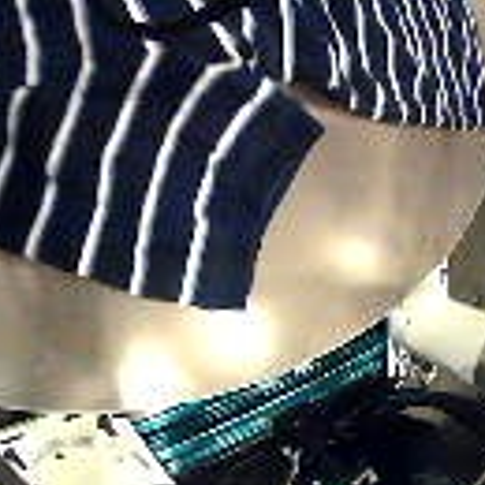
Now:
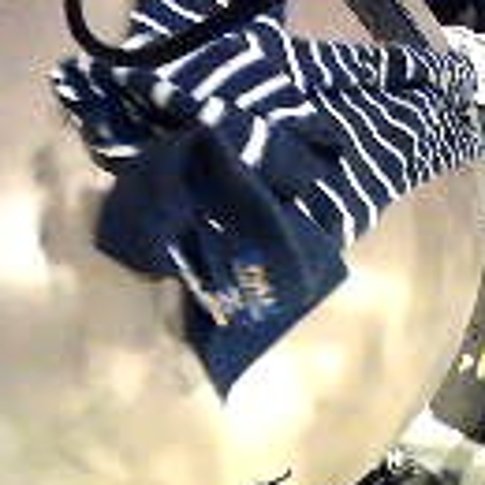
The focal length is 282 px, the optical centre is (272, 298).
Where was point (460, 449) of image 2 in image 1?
out of view
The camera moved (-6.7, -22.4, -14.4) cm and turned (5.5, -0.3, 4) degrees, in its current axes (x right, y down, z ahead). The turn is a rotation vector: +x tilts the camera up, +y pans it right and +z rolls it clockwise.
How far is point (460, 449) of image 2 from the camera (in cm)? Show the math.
Same point in image 1: out of view, so can't triangulate
Depth: about 40.7 cm
